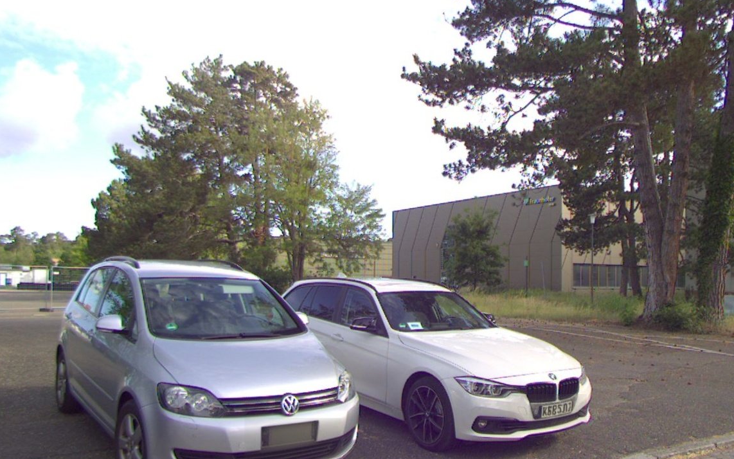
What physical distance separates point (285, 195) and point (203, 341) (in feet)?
126

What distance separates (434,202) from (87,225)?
3951 cm

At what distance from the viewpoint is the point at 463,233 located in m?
48.7

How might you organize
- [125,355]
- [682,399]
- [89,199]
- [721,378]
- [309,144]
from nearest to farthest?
1. [125,355]
2. [682,399]
3. [721,378]
4. [309,144]
5. [89,199]

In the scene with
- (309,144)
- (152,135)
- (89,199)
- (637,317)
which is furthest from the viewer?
(89,199)

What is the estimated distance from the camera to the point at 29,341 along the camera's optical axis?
11.5 m

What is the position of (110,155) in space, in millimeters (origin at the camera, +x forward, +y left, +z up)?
(47733, 18967, 5185)

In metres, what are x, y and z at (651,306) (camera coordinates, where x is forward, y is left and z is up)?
(17.41, -7.96, -2.08)

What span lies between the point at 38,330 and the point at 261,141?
39.0 m

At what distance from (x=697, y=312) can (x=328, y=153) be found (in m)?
29.5

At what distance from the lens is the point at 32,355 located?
9.92 m

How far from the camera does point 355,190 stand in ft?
146

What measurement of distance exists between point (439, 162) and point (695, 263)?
8.05 m

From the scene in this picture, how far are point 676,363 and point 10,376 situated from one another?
1012cm

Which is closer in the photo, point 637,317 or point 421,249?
point 637,317

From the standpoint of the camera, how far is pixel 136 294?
211 inches

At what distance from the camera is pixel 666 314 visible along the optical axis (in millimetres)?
17358

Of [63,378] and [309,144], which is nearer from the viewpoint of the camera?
[63,378]

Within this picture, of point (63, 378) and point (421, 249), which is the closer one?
point (63, 378)

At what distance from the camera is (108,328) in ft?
16.9

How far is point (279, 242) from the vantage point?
42.2 meters

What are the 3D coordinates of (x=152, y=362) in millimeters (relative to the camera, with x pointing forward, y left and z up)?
(4477, 1525, -910)

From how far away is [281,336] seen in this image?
504 centimetres
